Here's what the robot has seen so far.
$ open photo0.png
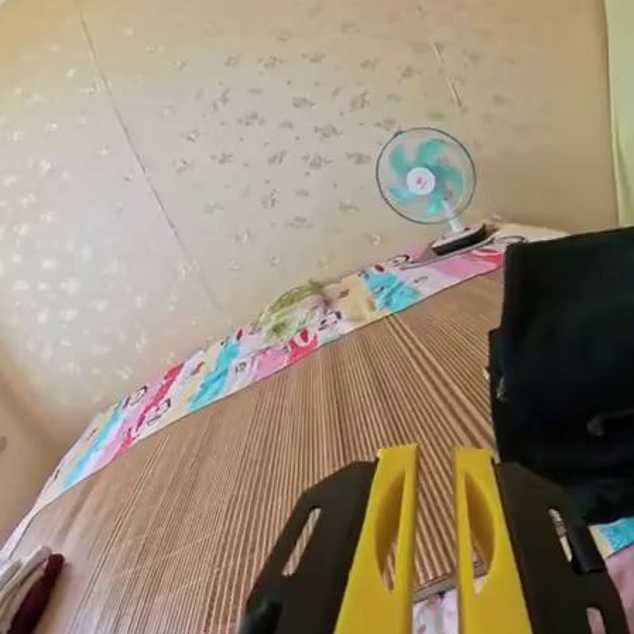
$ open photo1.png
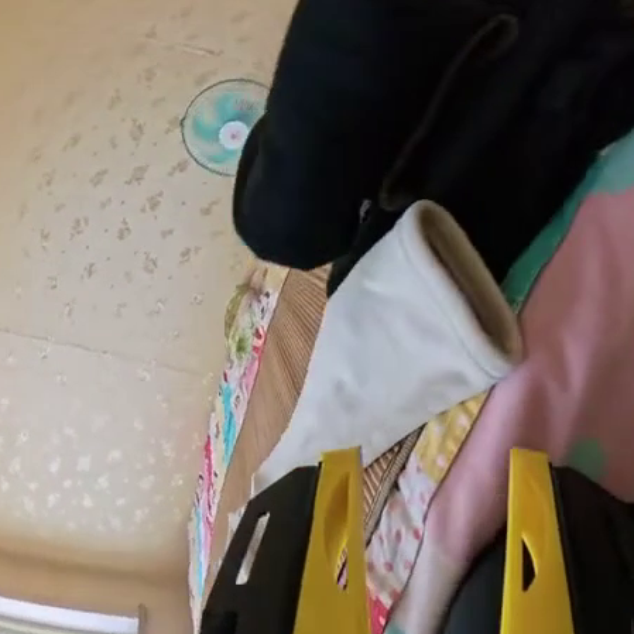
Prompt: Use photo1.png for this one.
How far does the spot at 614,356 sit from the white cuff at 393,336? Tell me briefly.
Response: approx 0.14 m

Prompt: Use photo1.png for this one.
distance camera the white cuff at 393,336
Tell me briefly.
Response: I'd estimate 0.27 m.

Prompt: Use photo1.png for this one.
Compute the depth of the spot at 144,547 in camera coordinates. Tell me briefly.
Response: 2.26 m from the camera.

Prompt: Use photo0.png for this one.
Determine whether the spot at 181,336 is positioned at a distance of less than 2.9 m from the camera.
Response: Yes

